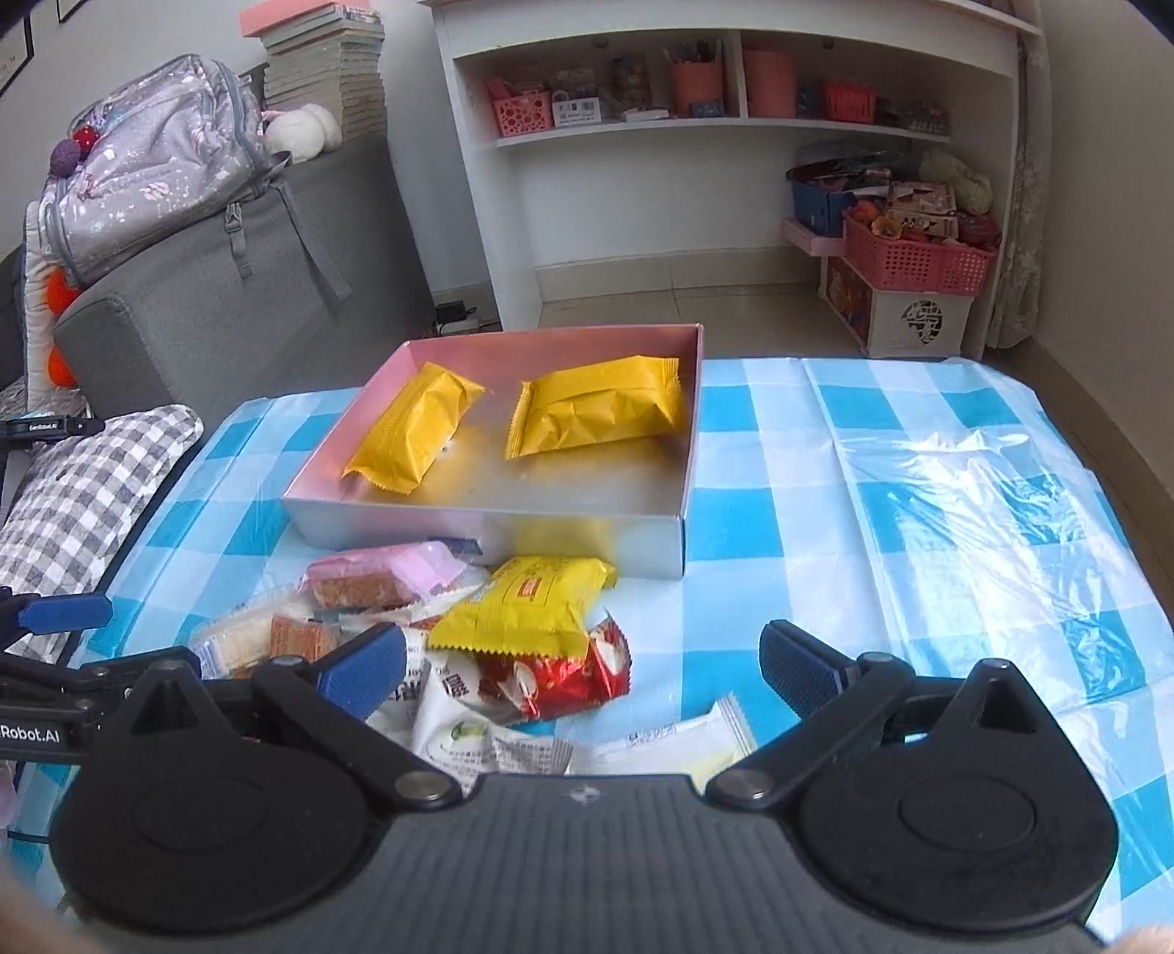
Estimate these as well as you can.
Cropping away the upper part of the picture bit by bit, which of the white snack packet located at x=703, y=746 or the yellow pack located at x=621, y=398 is the last to remain?
=> the white snack packet
If the white snack packet located at x=703, y=746 and the yellow pack swapped places, would the white snack packet located at x=703, y=746 end up closer to the camera than it is now?
=> no
